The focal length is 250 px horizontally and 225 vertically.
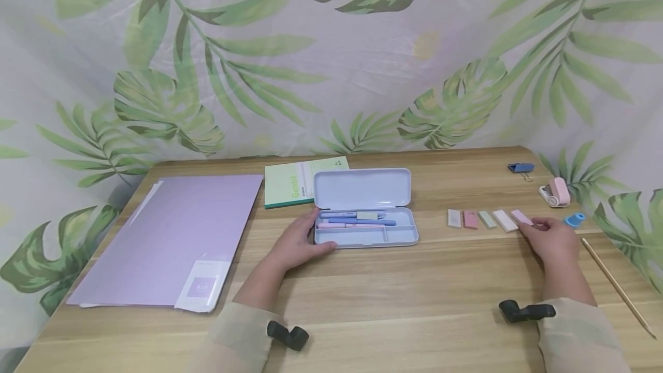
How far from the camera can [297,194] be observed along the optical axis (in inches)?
22.61

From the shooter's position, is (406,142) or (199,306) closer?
(199,306)

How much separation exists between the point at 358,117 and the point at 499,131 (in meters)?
0.377

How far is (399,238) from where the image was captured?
1.618 ft

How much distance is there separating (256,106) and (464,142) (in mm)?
529

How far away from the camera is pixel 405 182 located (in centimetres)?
52.9

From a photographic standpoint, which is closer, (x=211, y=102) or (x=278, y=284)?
(x=278, y=284)

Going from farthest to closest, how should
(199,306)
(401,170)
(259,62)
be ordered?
(401,170) > (259,62) > (199,306)

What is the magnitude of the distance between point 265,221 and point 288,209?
0.174 ft

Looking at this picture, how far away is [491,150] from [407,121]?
0.289 metres

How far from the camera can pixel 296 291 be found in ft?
1.399

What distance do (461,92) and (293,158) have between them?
426 mm

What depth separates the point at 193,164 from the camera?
2.157 ft

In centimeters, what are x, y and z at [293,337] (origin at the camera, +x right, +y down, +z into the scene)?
(-6.9, 23.2, 34.9)

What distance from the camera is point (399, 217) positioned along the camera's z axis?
522 mm

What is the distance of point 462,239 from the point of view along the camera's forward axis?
1.630 ft

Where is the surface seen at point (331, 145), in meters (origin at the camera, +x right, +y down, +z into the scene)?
(-0.030, -0.119, 0.649)

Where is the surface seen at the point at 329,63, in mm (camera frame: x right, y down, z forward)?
(-26, -254, 464)

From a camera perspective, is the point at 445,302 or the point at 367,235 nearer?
the point at 445,302

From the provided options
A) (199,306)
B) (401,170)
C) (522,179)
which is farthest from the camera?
(522,179)

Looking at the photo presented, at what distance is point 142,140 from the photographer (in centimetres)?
59.1

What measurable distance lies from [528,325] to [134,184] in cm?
87.8

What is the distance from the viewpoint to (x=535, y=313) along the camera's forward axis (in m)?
0.356
